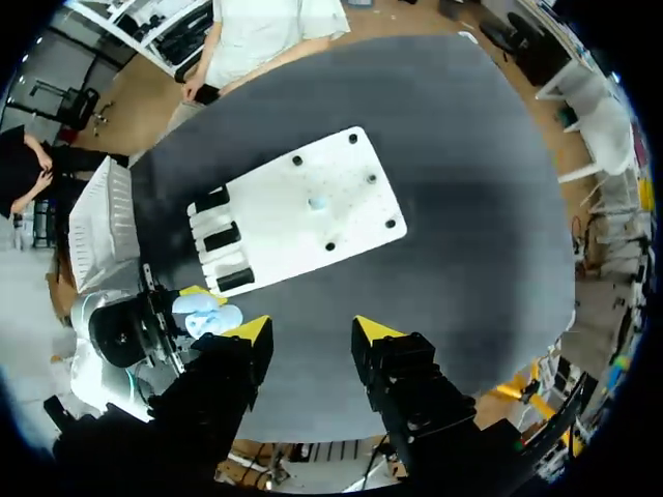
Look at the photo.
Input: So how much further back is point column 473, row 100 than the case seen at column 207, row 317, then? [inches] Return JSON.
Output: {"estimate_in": 3.5}
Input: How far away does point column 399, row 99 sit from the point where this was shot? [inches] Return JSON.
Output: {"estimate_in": 10.5}
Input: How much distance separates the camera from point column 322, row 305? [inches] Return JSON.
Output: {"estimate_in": 11.2}
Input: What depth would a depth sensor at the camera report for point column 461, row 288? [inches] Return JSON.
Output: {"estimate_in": 10.1}
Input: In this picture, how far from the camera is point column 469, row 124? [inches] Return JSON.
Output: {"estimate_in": 9.8}
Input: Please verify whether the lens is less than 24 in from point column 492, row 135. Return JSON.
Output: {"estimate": true}
